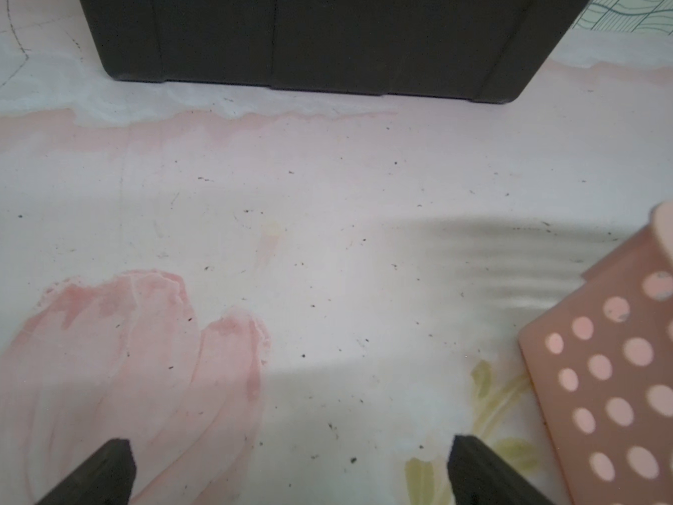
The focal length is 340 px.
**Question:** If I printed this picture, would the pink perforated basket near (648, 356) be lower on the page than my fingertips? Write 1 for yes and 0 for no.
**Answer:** 0.

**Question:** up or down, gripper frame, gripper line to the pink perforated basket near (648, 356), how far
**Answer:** Around 0.015 m up, I think.

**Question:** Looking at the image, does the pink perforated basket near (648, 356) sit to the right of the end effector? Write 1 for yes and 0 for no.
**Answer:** 1

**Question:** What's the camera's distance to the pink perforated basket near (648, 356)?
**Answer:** The camera is 0.109 m from the pink perforated basket near (648, 356).

